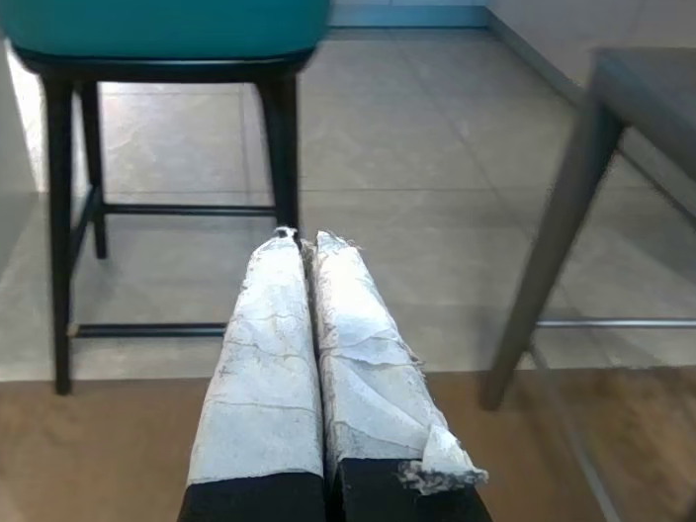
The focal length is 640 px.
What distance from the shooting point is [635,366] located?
1181 millimetres

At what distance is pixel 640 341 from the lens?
4.056 ft

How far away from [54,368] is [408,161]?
3.552 ft

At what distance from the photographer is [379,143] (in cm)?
179.3

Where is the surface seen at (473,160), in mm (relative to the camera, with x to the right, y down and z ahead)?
(318, -260, 1761)

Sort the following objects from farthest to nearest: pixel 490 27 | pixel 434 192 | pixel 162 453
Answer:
pixel 490 27 > pixel 434 192 > pixel 162 453

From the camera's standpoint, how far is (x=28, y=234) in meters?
1.292

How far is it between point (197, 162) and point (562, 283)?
0.903 metres

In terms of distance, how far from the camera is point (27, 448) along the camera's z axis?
2.869ft

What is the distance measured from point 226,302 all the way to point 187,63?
59.5 centimetres

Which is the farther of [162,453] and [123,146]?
[123,146]

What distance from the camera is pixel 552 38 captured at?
2.119m

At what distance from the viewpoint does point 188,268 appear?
1.261 metres

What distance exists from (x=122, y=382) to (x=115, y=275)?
28.6cm

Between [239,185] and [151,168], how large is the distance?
237 mm

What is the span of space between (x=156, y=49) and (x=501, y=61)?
6.281 feet

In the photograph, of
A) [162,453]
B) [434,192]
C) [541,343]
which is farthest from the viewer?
[434,192]

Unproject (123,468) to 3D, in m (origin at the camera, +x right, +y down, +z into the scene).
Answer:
(-0.323, 0.300, 0.876)

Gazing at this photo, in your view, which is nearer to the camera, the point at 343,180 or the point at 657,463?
the point at 657,463

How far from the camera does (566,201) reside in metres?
0.826

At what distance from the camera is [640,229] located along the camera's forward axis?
5.074 ft

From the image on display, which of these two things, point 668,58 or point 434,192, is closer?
point 668,58

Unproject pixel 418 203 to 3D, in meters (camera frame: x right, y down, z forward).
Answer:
(0.159, -0.134, 1.558)
